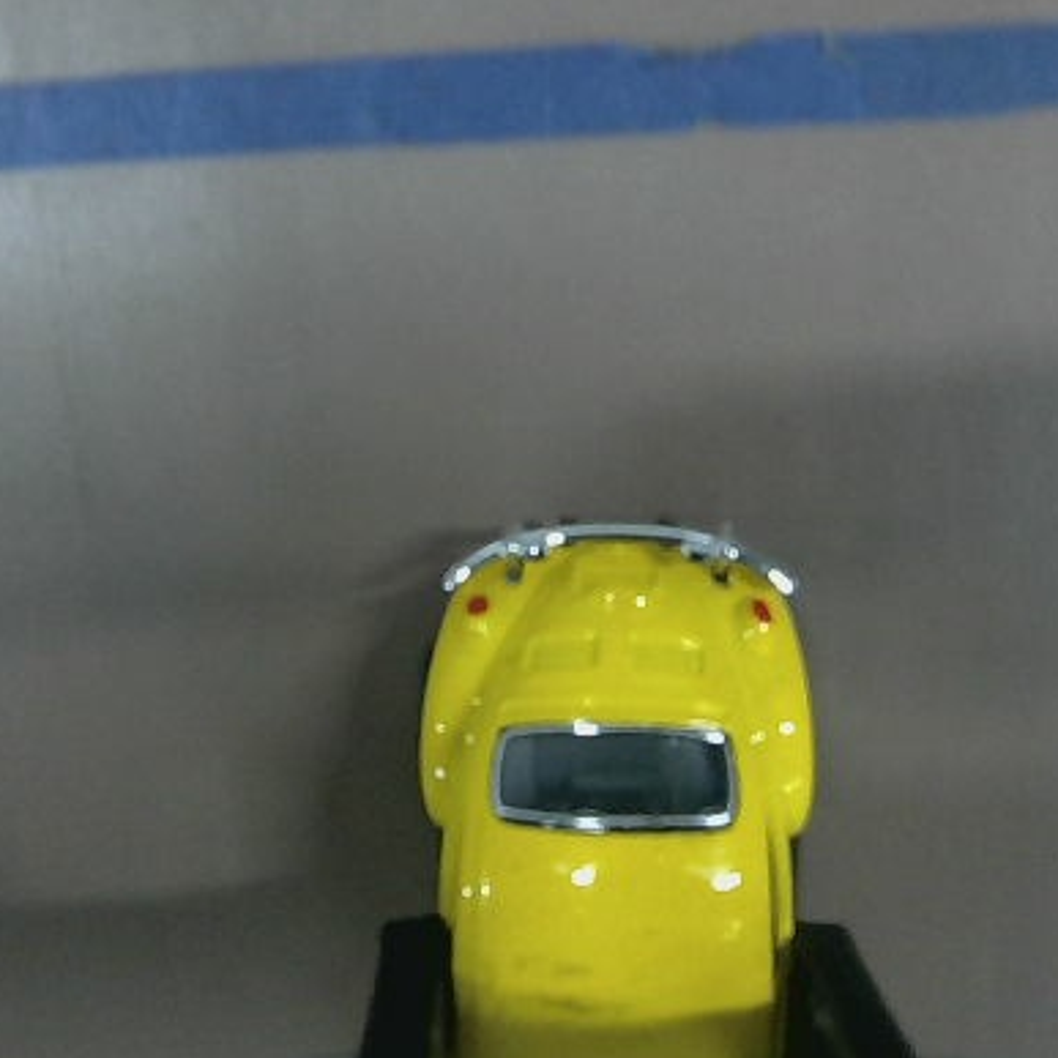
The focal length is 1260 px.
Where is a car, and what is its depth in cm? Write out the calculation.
Position in the image: (619, 843)
Edge pixels: (438, 862), (791, 862)
Apparent span = 791 - 438 = 353 px
Real span ≈ 3.8 cm
Distance from the camera = focal length · real span / apparent span = 1260 · 3.8 / 353 = 13.6 cm
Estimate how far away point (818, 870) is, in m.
0.17
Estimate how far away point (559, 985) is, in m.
0.13
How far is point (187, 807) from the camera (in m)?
0.18
